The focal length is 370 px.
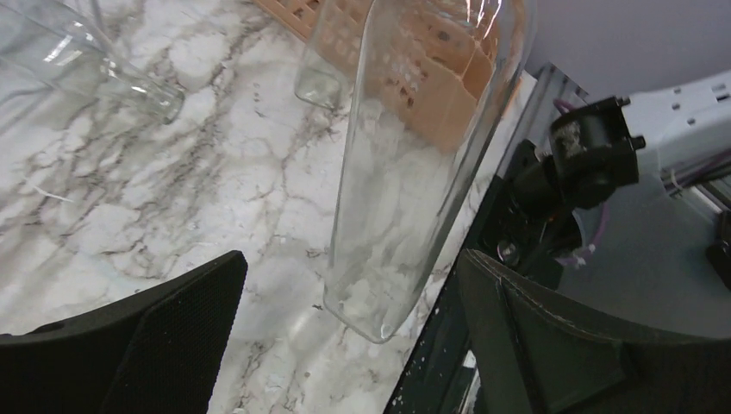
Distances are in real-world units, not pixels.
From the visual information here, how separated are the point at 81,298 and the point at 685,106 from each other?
1.628 ft

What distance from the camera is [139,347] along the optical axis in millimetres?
80

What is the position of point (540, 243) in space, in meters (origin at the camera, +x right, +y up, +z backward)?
(0.207, -0.039, -0.450)

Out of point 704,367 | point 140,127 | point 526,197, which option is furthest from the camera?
point 526,197

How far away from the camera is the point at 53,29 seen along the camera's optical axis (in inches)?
12.51

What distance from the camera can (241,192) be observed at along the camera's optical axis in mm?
329

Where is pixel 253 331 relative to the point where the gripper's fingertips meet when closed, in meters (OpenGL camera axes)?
(-0.082, -0.074, -0.138)

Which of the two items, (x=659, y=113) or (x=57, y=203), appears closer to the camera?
(x=57, y=203)

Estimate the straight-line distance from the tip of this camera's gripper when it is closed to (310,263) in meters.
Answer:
0.187

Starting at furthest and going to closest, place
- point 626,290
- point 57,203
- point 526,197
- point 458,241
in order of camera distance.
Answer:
1. point 626,290
2. point 526,197
3. point 458,241
4. point 57,203

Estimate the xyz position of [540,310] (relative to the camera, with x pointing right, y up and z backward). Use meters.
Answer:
(0.039, -0.023, -0.086)

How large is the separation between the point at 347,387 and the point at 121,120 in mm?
290

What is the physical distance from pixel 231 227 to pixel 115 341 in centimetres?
25.0

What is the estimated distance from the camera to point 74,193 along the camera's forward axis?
0.902 feet

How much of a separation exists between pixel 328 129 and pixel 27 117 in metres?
0.247

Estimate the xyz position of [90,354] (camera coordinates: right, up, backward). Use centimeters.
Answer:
(-4.9, -2.5, -6.5)

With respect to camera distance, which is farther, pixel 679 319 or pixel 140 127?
pixel 679 319

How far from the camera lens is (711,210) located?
0.664 metres

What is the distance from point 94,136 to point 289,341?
22.7cm

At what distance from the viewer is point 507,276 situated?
11.1 cm

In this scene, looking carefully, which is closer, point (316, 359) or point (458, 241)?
point (316, 359)

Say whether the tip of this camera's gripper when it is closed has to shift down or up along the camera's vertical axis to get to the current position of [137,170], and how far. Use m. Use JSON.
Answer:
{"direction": "up", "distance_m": 0.052}

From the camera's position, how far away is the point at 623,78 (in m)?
0.600

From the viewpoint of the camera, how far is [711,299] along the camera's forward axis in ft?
1.816

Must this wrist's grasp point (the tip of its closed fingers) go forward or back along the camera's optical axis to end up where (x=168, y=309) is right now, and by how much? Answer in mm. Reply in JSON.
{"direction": "back", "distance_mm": 58}

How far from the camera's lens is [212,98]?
1.161ft

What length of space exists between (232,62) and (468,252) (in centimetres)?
34.1
